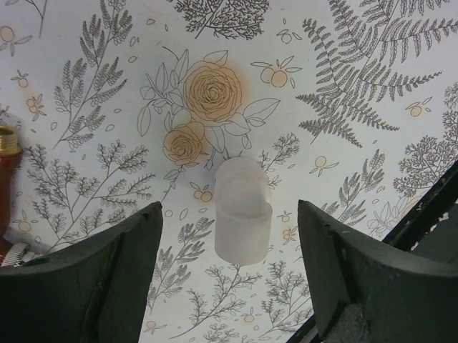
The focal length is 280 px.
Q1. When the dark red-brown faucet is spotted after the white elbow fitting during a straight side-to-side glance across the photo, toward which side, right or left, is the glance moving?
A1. left

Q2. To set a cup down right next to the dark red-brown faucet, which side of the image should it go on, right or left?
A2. left

